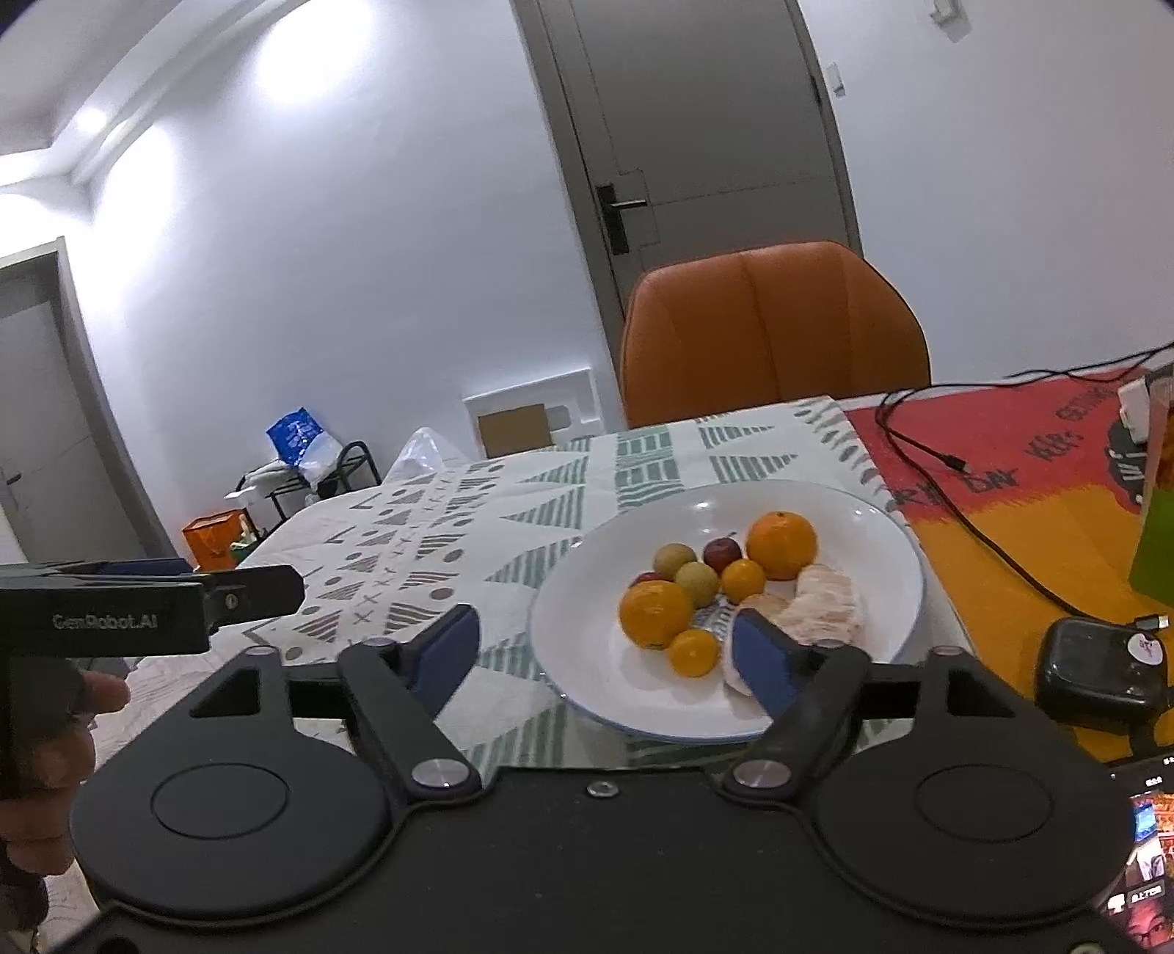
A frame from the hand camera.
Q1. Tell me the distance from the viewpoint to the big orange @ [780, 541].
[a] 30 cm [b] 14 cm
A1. a

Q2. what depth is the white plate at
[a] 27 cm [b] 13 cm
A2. a

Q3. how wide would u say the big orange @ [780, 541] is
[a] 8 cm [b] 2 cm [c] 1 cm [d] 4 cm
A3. d

